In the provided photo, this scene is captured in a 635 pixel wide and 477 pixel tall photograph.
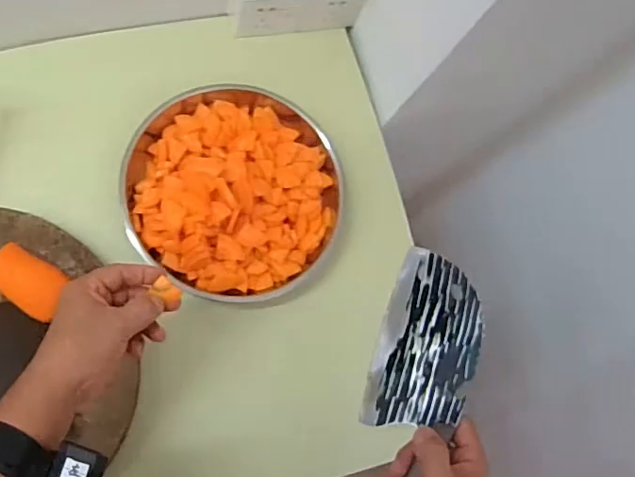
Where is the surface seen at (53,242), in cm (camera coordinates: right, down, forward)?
(-26.5, 0.6, 54.6)

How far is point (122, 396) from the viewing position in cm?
53.8

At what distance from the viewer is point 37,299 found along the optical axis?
512 mm

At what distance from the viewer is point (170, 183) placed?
0.587 metres

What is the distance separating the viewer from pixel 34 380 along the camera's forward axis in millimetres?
364

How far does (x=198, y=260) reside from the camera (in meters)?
0.577

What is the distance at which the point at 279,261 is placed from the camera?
2.021 ft

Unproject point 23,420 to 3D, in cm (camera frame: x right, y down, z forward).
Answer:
(-19.7, 13.0, 35.1)

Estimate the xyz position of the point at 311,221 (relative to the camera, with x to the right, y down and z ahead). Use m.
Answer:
(-0.007, -0.019, 0.639)

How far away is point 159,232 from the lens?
58.4 cm

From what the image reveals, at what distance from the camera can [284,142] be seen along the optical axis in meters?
0.646

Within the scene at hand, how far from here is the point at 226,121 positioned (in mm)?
633
